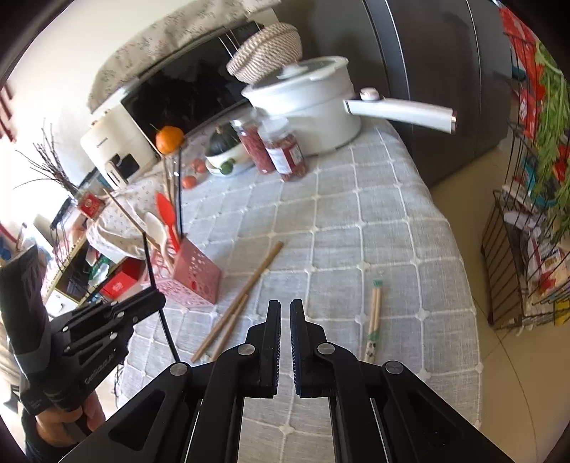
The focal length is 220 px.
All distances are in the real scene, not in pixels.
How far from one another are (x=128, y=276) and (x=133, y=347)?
795 millimetres

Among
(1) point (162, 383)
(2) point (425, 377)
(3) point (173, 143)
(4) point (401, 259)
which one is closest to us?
(1) point (162, 383)

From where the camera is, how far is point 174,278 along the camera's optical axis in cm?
25.3

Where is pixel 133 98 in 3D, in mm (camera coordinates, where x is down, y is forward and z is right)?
(-426, 386, -427)

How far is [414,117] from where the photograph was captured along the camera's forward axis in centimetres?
26.4

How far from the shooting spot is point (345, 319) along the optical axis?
0.24 metres

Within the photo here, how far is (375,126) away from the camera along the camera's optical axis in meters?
0.42

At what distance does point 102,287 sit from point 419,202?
1.38 meters

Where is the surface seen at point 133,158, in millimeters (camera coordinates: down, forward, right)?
(-313, 564, -518)

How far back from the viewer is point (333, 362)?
2.74 inches

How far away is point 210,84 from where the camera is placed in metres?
0.46

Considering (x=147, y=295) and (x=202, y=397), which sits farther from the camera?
(x=147, y=295)

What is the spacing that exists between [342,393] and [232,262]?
32.4 cm

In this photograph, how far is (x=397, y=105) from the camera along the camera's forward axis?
27.4 cm

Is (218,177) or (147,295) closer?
(147,295)

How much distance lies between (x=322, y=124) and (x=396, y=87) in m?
0.24

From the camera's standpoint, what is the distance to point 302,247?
12.73 inches

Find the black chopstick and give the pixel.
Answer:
(150,266)
